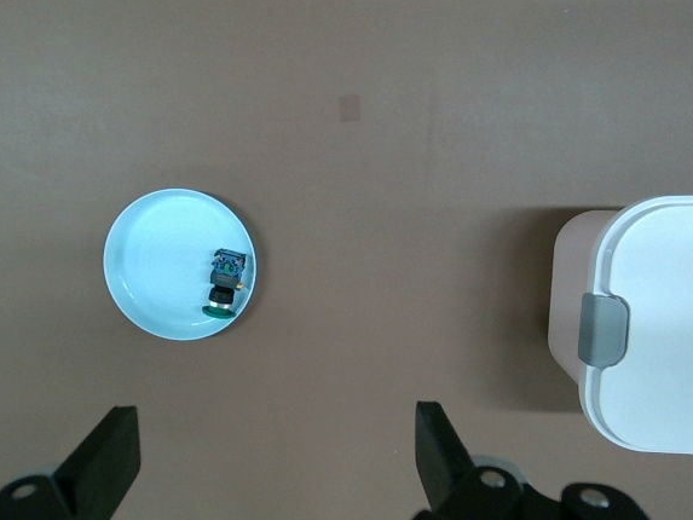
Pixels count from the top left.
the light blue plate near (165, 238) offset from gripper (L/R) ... 16.6 centimetres to the left
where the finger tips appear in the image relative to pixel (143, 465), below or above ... above
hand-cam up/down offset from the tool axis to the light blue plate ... 2.2 centimetres up
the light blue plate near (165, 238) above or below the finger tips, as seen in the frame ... above
